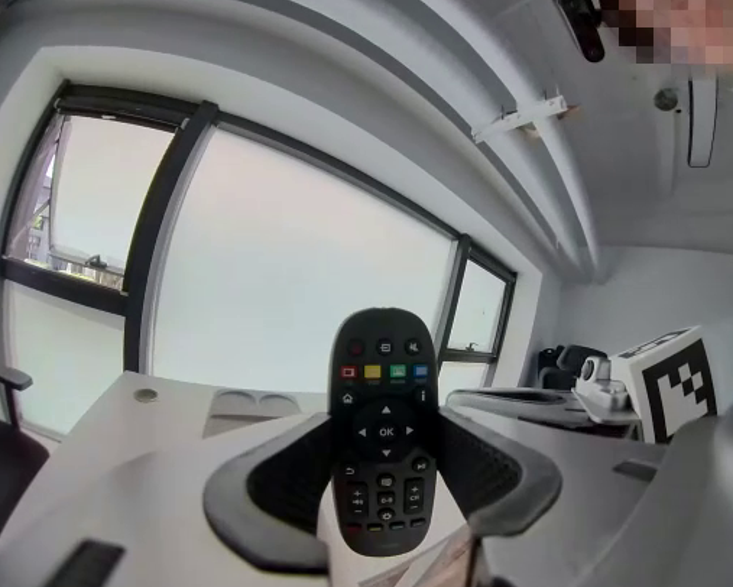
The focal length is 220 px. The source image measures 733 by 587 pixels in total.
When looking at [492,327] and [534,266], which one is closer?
[534,266]

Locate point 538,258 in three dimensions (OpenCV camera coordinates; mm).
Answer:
(1558, -346, 1650)

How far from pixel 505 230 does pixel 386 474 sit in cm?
160.8

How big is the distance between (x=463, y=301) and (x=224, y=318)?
156.0 cm

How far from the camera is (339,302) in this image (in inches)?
44.85

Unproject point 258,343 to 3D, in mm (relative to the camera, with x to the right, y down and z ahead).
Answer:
(-507, 227, 948)

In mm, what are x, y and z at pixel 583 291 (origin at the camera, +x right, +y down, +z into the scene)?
(2659, -69, 1978)

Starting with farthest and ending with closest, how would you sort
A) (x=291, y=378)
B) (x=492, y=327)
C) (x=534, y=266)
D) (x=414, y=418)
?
(x=492, y=327), (x=534, y=266), (x=291, y=378), (x=414, y=418)

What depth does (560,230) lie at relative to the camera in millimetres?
1241

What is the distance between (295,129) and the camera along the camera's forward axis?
2.692 feet

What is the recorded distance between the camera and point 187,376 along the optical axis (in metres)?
0.79

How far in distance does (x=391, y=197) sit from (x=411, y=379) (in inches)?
48.61

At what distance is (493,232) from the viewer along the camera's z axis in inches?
50.05

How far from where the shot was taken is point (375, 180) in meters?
1.11

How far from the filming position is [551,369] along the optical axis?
112.7 centimetres

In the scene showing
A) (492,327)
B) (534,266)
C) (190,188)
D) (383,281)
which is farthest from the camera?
(492,327)

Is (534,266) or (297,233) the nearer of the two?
(297,233)

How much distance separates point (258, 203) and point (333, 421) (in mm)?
1052

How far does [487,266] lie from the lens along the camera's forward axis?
65.83 inches

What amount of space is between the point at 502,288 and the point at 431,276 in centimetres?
98.2

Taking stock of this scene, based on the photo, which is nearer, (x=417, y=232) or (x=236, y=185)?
(x=236, y=185)

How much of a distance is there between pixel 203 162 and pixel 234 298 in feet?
2.04

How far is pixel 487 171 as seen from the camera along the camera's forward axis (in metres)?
1.07
